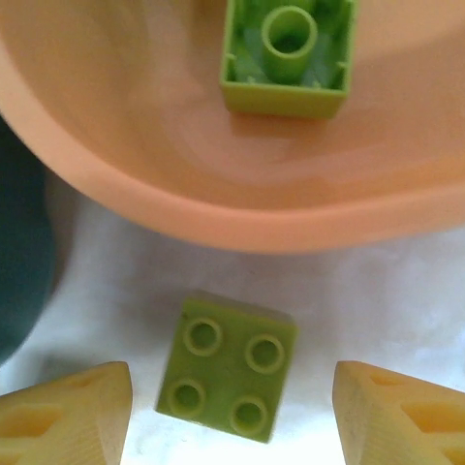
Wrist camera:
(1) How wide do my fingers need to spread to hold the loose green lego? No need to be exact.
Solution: Roughly 3 centimetres.
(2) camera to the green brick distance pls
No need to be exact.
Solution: Roughly 9 centimetres.
